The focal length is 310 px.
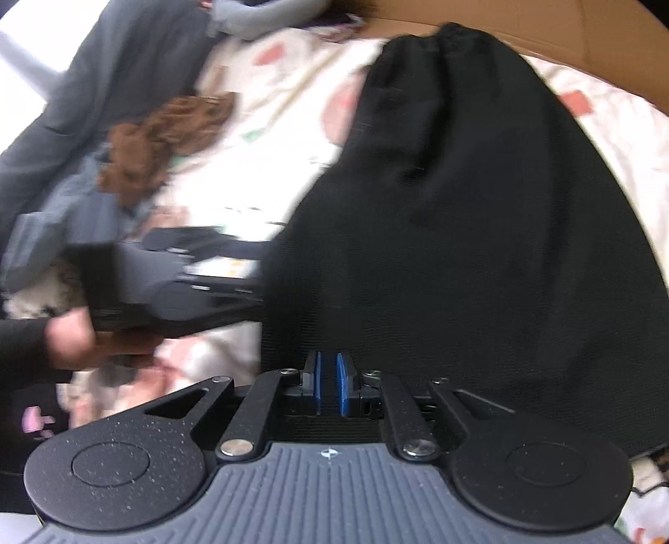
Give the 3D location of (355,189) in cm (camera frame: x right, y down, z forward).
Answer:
(2.1, -9.7, 30.6)

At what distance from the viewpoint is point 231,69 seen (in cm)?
55.0

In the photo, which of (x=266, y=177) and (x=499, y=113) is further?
(x=266, y=177)

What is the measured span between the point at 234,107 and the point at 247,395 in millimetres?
620

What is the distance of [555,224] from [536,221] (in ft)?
0.059

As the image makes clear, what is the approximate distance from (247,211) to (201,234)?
149 mm

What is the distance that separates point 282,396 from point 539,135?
30.2 centimetres

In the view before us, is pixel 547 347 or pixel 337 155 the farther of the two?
pixel 337 155

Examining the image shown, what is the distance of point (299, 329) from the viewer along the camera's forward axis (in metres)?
0.263

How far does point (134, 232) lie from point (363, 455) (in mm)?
608

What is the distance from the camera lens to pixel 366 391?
0.095 m

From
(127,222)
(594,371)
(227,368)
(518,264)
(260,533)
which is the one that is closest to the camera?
(260,533)

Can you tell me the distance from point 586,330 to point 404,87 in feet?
1.129

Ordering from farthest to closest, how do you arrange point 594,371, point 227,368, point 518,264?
1. point 227,368
2. point 518,264
3. point 594,371

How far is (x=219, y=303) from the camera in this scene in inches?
7.95

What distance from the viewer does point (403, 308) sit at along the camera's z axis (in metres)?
0.239

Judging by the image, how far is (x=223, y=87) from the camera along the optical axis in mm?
560

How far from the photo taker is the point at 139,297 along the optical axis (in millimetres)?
176

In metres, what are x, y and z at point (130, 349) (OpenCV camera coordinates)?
(-0.156, 0.048, 0.199)

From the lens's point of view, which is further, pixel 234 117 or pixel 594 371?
pixel 234 117

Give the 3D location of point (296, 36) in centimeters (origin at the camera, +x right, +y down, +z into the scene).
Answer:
(-7.9, -52.0, 49.9)

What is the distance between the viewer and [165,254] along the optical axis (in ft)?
0.702

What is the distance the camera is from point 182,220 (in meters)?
0.464
